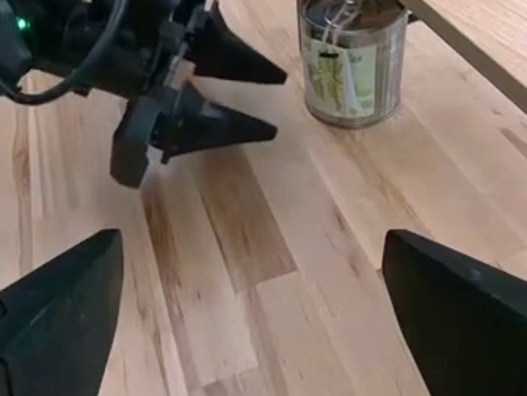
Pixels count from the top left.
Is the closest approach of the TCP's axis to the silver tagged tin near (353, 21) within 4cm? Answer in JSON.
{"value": false}

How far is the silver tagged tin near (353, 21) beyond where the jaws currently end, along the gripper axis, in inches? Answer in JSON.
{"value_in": 10.5}

